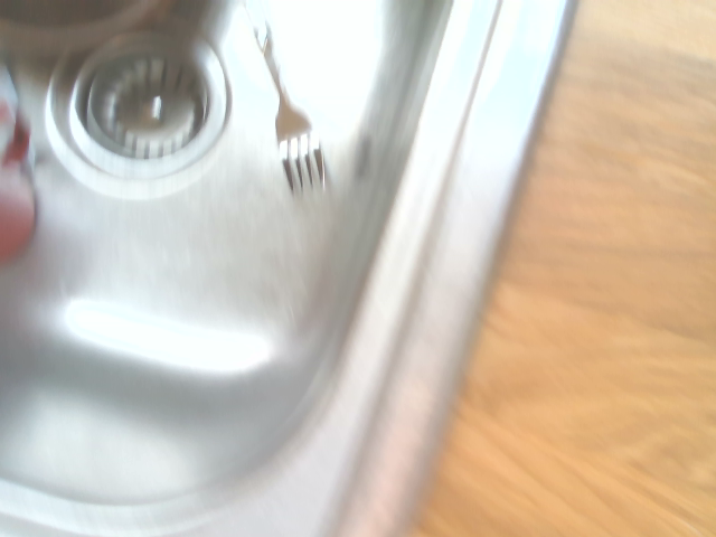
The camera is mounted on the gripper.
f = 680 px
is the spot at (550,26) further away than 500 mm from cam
no

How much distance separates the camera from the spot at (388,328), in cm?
Roughly 24.5 cm from the viewpoint.

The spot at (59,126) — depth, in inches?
I'd say 17.8 in.

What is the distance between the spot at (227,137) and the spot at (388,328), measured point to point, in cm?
About 24.8 cm.

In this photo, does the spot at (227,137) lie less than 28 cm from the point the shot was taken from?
no

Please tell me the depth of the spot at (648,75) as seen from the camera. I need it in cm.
Maybe 24.4 cm.

